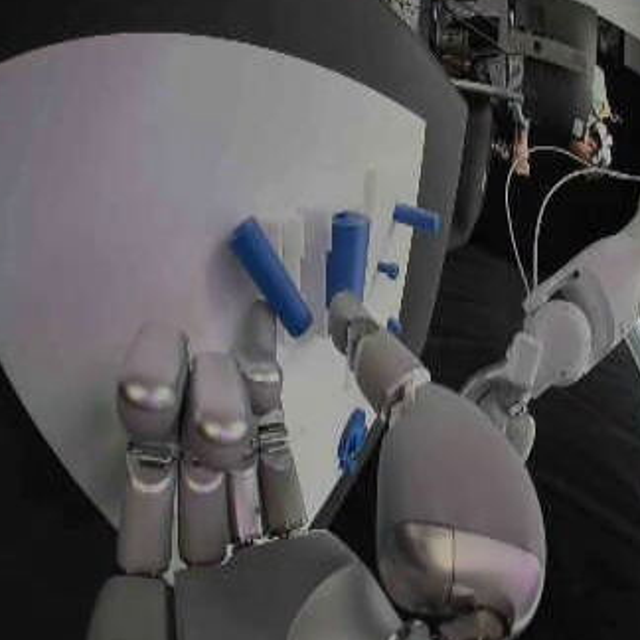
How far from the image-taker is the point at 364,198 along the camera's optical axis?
0.200m

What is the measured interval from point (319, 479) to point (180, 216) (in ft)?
0.918

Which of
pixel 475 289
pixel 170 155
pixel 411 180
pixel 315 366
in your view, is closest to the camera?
pixel 170 155

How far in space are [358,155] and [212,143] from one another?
117 millimetres

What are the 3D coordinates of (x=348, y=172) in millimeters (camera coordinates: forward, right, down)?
(175, 20, -81)

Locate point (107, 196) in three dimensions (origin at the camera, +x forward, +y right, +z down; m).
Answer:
(0.066, -0.066, -0.035)

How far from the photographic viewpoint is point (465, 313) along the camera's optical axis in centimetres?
158.9

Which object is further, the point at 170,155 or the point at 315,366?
the point at 315,366

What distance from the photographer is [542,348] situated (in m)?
0.260

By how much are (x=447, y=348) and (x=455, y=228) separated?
20.41 inches

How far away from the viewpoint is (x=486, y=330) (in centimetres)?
147.3

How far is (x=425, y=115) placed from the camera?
28.5 centimetres

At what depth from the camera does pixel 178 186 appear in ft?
0.285

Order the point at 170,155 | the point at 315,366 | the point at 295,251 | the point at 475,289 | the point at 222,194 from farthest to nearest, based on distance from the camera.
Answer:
1. the point at 475,289
2. the point at 315,366
3. the point at 295,251
4. the point at 222,194
5. the point at 170,155

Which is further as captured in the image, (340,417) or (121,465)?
(340,417)

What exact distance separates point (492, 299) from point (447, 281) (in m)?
0.363

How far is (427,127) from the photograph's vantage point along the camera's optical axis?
0.986 feet

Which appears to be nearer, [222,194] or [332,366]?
[222,194]

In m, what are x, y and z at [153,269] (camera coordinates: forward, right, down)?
(0.086, -0.060, -0.017)

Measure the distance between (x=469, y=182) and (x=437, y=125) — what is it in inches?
45.66

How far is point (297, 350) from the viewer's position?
18.1 centimetres

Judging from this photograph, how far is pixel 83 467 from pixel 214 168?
0.108m

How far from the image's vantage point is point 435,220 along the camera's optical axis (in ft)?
0.734
